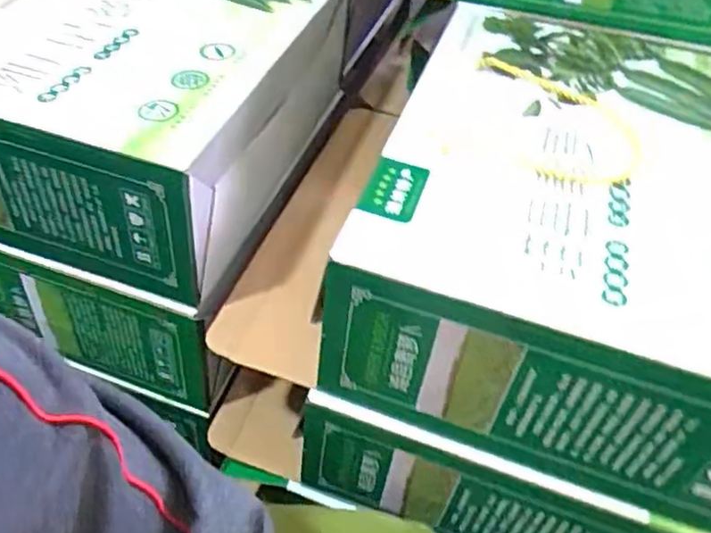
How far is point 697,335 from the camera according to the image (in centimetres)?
33.0

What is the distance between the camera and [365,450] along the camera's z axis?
0.458 meters

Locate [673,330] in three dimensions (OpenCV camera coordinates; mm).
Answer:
(158, 31, 331)

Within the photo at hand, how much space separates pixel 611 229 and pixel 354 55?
461 mm

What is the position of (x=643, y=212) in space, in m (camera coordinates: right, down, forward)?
(0.173, -0.033, 0.394)

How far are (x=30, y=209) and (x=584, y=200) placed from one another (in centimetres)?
38.1

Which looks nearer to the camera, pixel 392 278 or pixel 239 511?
pixel 239 511

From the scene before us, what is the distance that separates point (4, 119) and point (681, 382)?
0.417 m

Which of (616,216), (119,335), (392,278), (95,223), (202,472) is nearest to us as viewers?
(202,472)

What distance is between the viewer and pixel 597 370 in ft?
1.096

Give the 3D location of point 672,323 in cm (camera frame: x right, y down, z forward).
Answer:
(15.9, 2.8, 33.4)

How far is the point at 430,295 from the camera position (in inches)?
13.24

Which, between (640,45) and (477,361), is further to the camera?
(640,45)

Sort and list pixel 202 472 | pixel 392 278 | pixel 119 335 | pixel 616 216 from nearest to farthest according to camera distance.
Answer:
1. pixel 202 472
2. pixel 392 278
3. pixel 616 216
4. pixel 119 335

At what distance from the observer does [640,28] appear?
1.827 ft

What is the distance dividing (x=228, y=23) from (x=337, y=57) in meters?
0.194

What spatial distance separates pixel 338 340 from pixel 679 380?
18.0cm

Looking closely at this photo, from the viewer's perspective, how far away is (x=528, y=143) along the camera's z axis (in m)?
0.430

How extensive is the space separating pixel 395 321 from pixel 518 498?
0.166 m

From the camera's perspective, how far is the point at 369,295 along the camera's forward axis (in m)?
0.350

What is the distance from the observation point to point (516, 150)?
420 mm

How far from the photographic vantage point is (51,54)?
447 millimetres
